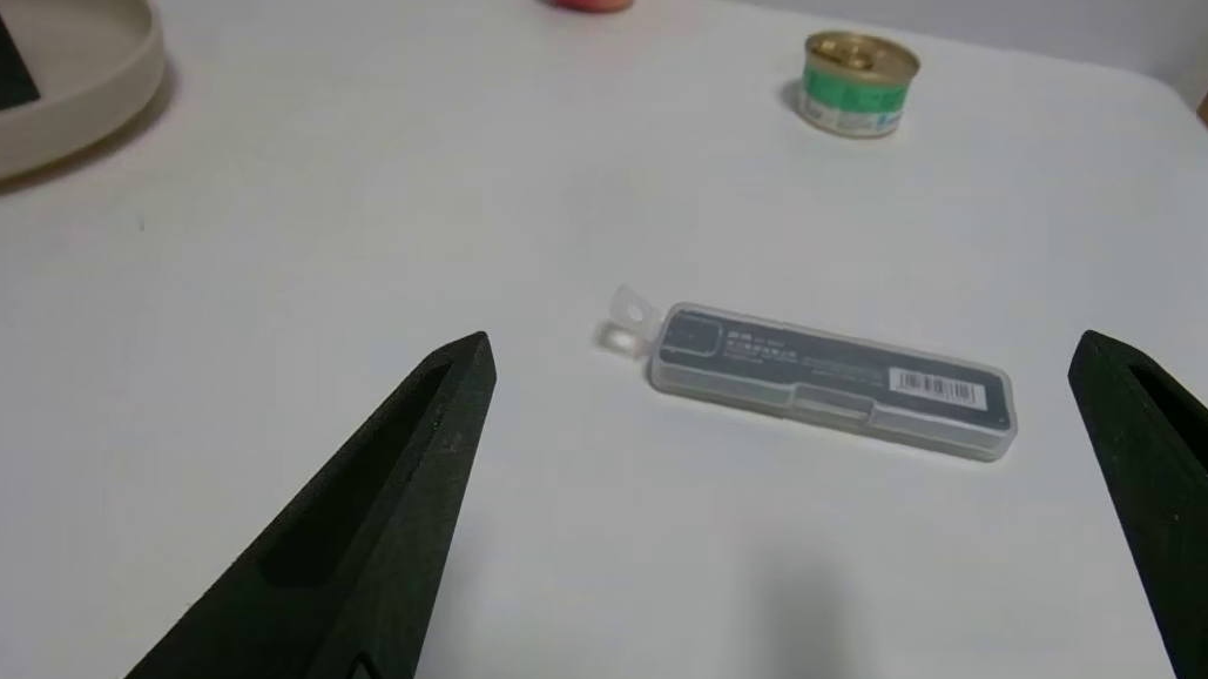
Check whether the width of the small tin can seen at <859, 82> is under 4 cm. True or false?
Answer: false
